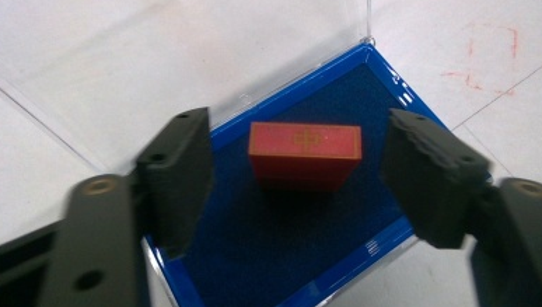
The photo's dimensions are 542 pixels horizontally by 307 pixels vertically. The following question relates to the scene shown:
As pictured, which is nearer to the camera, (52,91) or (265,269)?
(265,269)

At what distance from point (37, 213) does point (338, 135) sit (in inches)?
5.67

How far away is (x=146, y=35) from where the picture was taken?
0.575 ft

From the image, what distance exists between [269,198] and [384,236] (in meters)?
0.05

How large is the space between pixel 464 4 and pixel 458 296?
0.516ft

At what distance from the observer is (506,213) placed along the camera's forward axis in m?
0.06

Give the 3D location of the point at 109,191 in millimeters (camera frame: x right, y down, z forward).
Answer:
(-38, 9, 71)

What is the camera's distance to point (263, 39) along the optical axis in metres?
0.17

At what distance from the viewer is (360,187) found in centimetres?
12.6

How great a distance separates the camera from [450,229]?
0.07 meters

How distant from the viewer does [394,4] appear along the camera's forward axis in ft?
0.58

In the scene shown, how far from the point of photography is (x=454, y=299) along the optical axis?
122 mm

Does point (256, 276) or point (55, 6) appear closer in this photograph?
point (256, 276)

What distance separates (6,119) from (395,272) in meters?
0.21

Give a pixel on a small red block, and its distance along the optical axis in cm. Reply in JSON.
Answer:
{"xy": [306, 153], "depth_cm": 9.3}

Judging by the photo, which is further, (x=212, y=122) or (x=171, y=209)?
(x=212, y=122)

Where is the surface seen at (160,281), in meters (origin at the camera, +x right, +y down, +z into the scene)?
(-0.047, 0.054, 0.129)

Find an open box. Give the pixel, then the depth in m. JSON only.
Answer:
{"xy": [282, 264], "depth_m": 0.117}

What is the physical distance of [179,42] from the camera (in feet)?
0.57
